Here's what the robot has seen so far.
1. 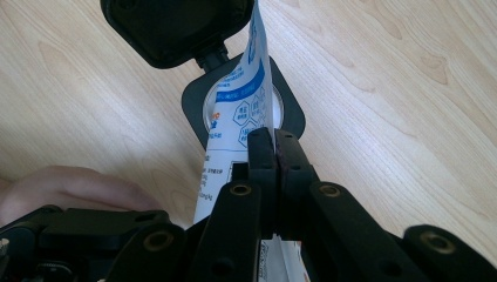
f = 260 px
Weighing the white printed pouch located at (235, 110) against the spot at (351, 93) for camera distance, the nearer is the white printed pouch located at (235, 110).
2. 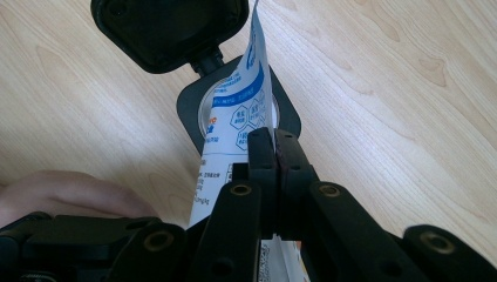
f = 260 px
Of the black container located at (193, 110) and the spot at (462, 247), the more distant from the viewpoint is the black container located at (193, 110).
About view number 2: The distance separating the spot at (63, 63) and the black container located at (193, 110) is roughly 0.180 metres.
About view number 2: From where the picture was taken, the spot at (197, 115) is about 0.177 metres away.
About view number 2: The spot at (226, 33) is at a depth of 0.161 metres.
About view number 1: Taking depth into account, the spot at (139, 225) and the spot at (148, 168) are 0.147 metres apart.
